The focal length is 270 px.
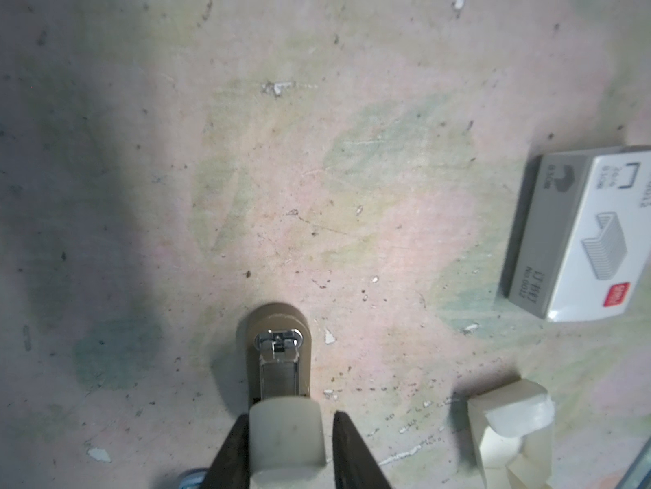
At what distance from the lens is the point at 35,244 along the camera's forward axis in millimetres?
89

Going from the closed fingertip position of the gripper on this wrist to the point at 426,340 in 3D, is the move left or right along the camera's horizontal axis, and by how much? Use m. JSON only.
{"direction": "right", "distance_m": 0.058}

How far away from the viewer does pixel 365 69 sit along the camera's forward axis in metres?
0.091

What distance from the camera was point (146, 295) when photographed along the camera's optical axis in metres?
0.102

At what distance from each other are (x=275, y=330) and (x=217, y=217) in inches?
1.85

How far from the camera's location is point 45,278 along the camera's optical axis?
0.093 m

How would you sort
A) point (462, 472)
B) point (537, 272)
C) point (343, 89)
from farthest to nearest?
point (462, 472) → point (537, 272) → point (343, 89)

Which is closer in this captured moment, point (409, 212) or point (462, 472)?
point (409, 212)

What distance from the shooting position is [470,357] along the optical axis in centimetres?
13.5

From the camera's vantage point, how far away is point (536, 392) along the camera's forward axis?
13.1 centimetres

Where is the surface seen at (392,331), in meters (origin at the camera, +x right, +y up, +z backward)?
(0.029, -0.036, -0.124)

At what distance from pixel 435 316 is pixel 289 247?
71 millimetres

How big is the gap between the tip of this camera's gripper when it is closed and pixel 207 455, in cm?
8.3

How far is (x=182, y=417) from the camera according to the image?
0.405ft

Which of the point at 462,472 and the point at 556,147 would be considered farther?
the point at 462,472

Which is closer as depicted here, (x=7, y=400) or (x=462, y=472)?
(x=7, y=400)

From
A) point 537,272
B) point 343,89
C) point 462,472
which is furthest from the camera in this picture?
point 462,472

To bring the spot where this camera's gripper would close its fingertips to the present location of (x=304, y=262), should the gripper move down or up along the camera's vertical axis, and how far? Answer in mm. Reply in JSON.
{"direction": "up", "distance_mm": 51}

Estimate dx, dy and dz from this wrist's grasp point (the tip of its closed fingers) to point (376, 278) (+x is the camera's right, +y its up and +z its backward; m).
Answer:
(0.033, 0.044, -0.026)

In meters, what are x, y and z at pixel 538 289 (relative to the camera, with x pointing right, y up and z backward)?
(0.079, -0.016, -0.113)

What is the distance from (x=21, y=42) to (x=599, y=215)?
18.2cm

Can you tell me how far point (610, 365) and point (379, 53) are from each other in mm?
173

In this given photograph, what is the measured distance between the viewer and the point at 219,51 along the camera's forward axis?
0.083 metres

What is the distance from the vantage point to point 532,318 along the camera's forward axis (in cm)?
13.2

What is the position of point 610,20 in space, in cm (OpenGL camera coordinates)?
(8.2, 6.1, -9.8)

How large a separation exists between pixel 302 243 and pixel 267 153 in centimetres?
3.3

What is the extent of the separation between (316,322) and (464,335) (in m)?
0.068
